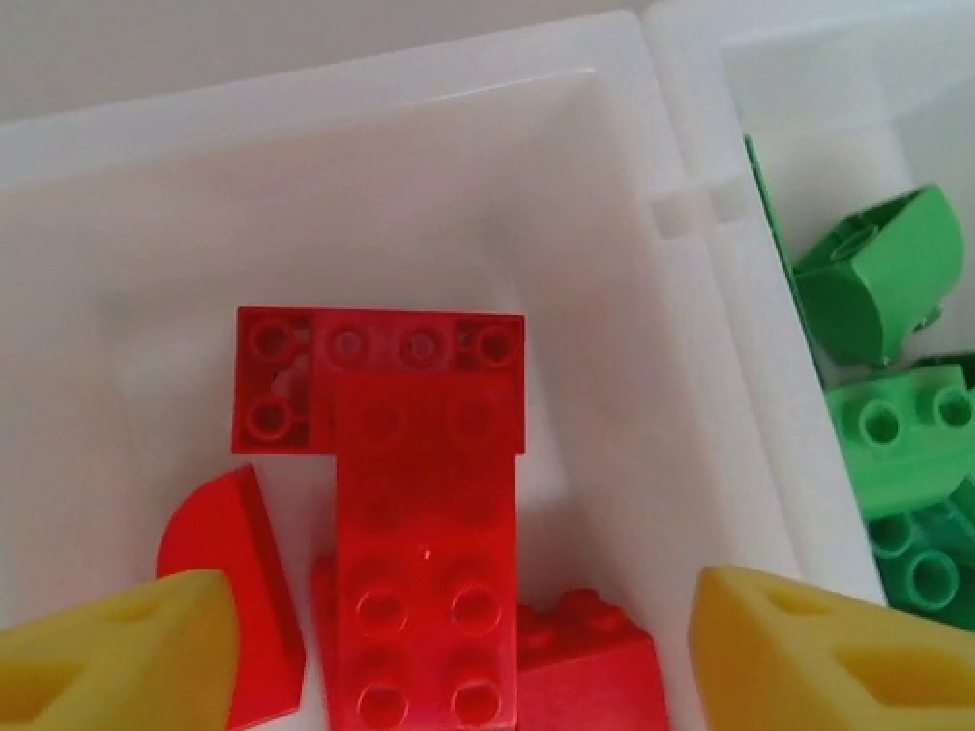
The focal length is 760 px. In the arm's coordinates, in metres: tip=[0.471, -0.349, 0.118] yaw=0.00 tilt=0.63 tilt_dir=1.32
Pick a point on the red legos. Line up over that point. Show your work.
Red legos: at (411, 501)
Spot straight below the gripper: (423, 563)
Offset right in the picture ≈ -0.003 m
Offset up in the picture ≈ 0.010 m
Picture right, in the arm's axes = (cos(yaw), sin(yaw)) = (cos(0.00), sin(0.00)) = (1.000, 0.000)
Picture up, in the arm's axes = (-sin(yaw), cos(yaw)) = (0.000, 1.000)
Move = offset right · picture right + offset up · picture up = -0.003 · (1.000, 0.000) + 0.010 · (0.000, 1.000) = (-0.003, 0.010) m
Target = tip + move = (0.471, -0.349) + (-0.003, 0.010) = (0.468, -0.339) m
Distance to move = √((-0.003)² + 0.010²) = 0.010 m
Already lined up (within 0.02 m)? 0.010 < 0.02, so yes
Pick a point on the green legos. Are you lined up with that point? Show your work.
Green legos: at (915, 426)
Spot straight below the gripper: (423, 563)
Offset right in the picture ≈ 0.093 m
Offset up in the picture ≈ 0.022 m
Picture right, in the arm's axes = (cos(yaw), sin(yaw)) = (cos(0.00), sin(0.00)) = (1.000, 0.000)
Picture up, in the arm's axes = (-sin(yaw), cos(yaw)) = (0.000, 1.000)
Move = offset right · picture right + offset up · picture up = 0.093 · (1.000, 0.000) + 0.022 · (0.000, 1.000) = (0.093, 0.022) m
Target = tip + move = (0.471, -0.349) + (0.093, 0.022) = (0.564, -0.327) m
Distance to move = √(0.093² + 0.022²) = 0.096 m
Lined up (within 0.02 m)? 0.096 ≥ 0.02, so no
